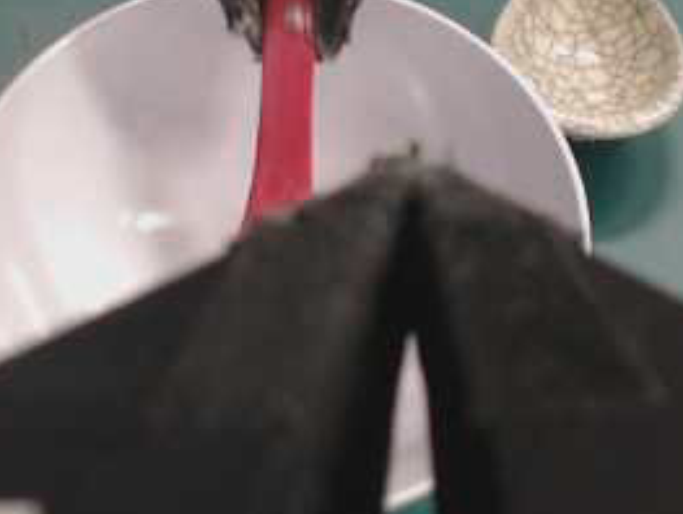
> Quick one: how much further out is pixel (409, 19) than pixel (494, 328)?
About 14.2 inches.
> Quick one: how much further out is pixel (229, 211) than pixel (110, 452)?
About 14.9 inches.
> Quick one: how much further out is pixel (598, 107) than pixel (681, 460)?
About 16.8 inches.
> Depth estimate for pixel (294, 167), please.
About 12.4 inches.
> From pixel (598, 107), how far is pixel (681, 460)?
About 17.1 inches.
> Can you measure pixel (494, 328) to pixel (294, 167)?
About 9.4 inches.
